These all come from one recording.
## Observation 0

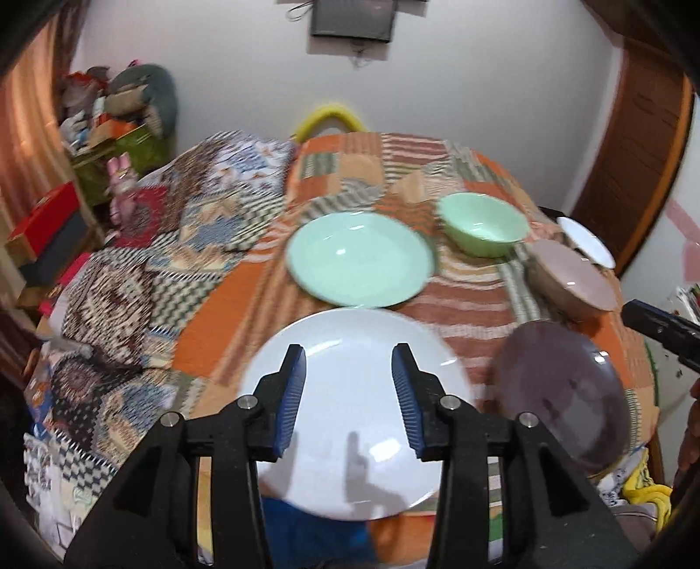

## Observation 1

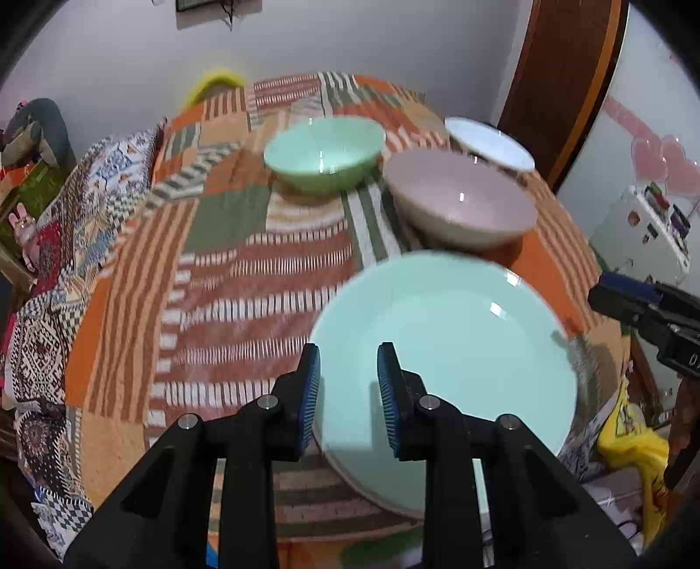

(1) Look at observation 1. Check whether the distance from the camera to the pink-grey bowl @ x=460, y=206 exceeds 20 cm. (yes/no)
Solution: yes
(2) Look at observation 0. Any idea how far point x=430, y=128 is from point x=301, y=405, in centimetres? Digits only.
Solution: 161.0
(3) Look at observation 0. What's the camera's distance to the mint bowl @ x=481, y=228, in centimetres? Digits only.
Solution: 40.8
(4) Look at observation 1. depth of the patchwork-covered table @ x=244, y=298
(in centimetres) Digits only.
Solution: 21.7
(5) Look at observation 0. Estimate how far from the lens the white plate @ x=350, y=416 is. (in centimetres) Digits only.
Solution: 20.7
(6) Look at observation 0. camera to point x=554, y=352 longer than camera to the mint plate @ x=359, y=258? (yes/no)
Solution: no
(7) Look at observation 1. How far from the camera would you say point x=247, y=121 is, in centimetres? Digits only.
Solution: 52.6
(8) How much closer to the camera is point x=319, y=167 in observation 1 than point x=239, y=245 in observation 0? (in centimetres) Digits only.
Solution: 13.1
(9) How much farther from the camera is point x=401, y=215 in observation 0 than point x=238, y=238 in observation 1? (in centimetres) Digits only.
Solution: 16.9
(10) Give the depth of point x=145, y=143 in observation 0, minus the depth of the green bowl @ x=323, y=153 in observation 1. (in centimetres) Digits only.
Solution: 58.5
